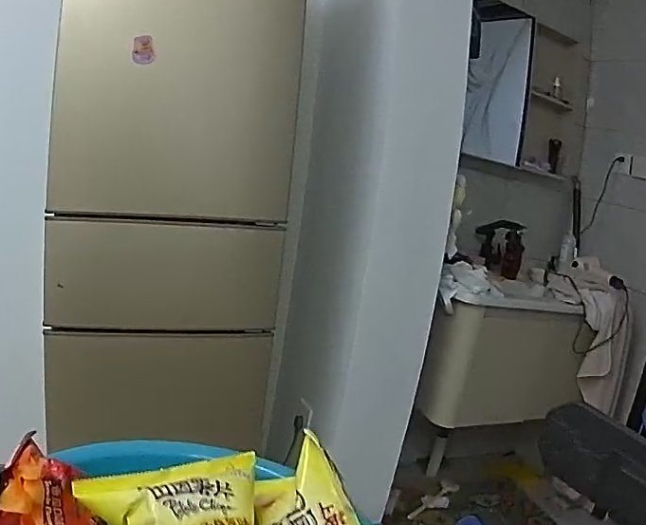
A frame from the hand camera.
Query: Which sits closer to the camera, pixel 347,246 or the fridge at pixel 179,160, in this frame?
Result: the fridge at pixel 179,160
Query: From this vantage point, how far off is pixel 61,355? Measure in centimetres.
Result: 116.5 centimetres
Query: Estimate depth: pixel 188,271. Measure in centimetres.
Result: 124.1 centimetres
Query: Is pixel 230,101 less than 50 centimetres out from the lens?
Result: nope
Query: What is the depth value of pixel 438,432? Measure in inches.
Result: 87.2 inches
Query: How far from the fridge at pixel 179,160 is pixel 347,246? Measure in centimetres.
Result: 57.6 centimetres
